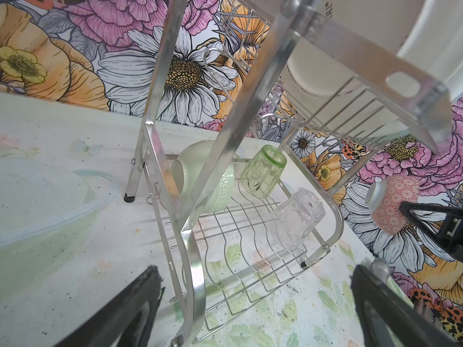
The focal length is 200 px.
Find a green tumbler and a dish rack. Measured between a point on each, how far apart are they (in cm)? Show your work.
Green tumbler: at (261, 174), depth ≈ 41.9 cm
Dish rack: at (259, 266), depth ≈ 38.0 cm
Difference in the image plane ≈ 16.8 cm
Depth difference = 41.9 - 38.0 = 3.9 cm
Distance = √(difference in the image plane² + depth difference²) = √(16.8² + 3.9²) = 17.2 cm
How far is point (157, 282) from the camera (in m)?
0.090
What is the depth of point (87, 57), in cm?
40.3
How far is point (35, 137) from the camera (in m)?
0.325
